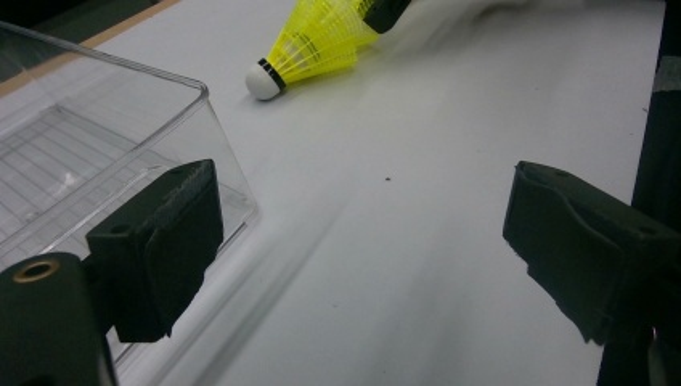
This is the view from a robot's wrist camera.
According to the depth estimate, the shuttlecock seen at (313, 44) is 0.26 metres from the camera.
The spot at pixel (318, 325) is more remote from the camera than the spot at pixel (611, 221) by 0.08 metres.
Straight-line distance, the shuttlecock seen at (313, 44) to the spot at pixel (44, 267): 0.23 metres.
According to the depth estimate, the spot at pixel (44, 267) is 0.07 metres from the camera.
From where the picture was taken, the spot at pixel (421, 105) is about 0.24 metres away.
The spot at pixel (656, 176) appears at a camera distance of 0.18 metres.
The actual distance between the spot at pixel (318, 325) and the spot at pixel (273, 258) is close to 0.04 metres.
